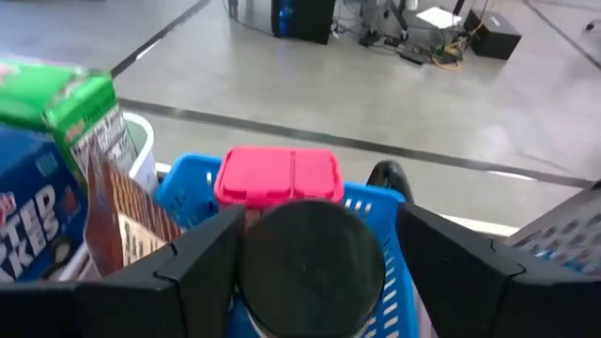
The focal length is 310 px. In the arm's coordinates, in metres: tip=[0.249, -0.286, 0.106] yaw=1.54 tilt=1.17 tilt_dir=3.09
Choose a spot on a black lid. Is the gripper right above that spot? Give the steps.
Black lid: at (312, 267)
Spot straight below the gripper: (328, 218)
Gap right in the picture ≈ -0.007 m
Gap up in the picture ≈ -0.022 m
Picture right, in the arm's axes = (cos(yaw), sin(yaw)) = (cos(1.54), sin(1.54)) = (0.031, 1.000)
Picture up, in the arm's axes = (-sin(yaw), cos(yaw)) = (-1.000, 0.031)
Move = gap right × picture right + gap up × picture up = -0.007 × (0.031, 1.000) + (-0.022) × (-1.000, 0.031) = (0.022, -0.008) m
Target = tip + move = (0.249, -0.286) + (0.022, -0.008) = (0.271, -0.294) m
Distance to move = √(0.022² + (-0.008)²) = 0.023 m
Lined up (within 0.02 m)? 0.023 ≥ 0.02, so no
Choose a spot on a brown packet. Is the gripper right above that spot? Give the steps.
Brown packet: at (145, 220)
Spot straight below the gripper: (328, 218)
Gap right in the picture ≈ -0.073 m
Gap up in the picture ≈ 0.008 m
Picture right, in the arm's axes = (cos(yaw), sin(yaw)) = (cos(1.54), sin(1.54)) = (0.031, 1.000)
Picture up, in the arm's axes = (-sin(yaw), cos(yaw)) = (-1.000, 0.031)
Move = gap right × picture right + gap up × picture up = -0.073 × (0.031, 1.000) + 0.008 × (-1.000, 0.031) = (-0.010, -0.073) m
Target = tip + move = (0.249, -0.286) + (-0.010, -0.073) = (0.239, -0.359) m
Distance to move = √((-0.010)² + (-0.073)²) = 0.074 m
Lined up (within 0.02 m)? 0.074 ≥ 0.02, so no
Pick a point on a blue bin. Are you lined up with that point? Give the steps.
Blue bin: at (184, 192)
Spot straight below the gripper: (328, 218)
Gap right in the picture ≈ -0.085 m
Gap up in the picture ≈ 0.070 m
Picture right, in the arm's axes = (cos(yaw), sin(yaw)) = (cos(1.54), sin(1.54)) = (0.031, 1.000)
Picture up, in the arm's axes = (-sin(yaw), cos(yaw)) = (-1.000, 0.031)
Move = gap right × picture right + gap up × picture up = -0.085 × (0.031, 1.000) + 0.070 × (-1.000, 0.031) = (-0.073, -0.083) m
Target = tip + move = (0.249, -0.286) + (-0.073, -0.083) = (0.176, -0.369) m
Distance to move = √((-0.073)² + (-0.083)²) = 0.111 m
Lined up (within 0.02 m)? 0.111 ≥ 0.02, so no
